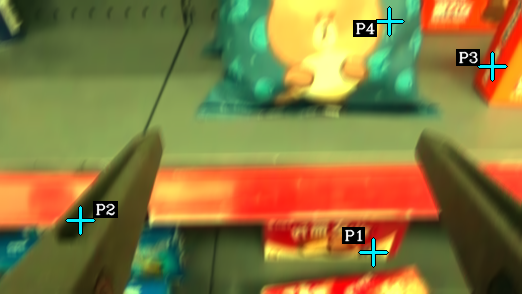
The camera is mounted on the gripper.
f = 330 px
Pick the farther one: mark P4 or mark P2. Mark P4
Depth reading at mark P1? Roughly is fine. 62 cm
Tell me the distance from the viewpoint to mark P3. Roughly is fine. 30 cm
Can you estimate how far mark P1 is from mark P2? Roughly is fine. 62 cm
